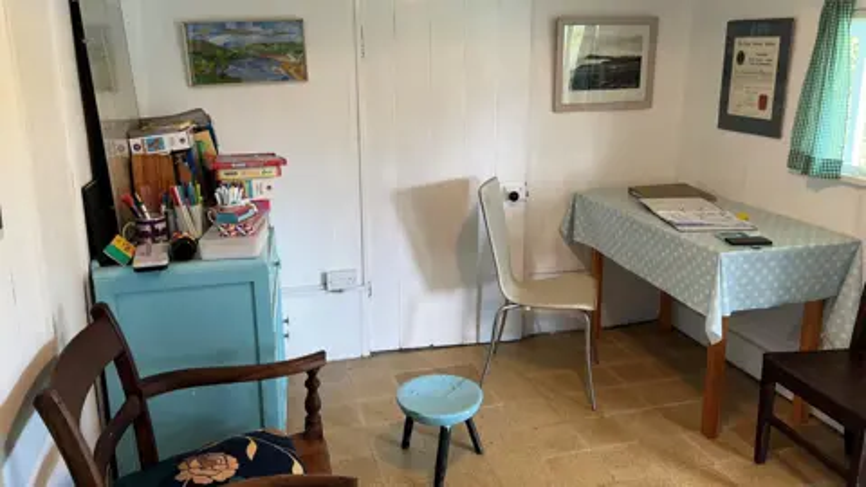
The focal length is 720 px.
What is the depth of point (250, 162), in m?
2.547
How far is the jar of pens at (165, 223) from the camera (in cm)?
231.8
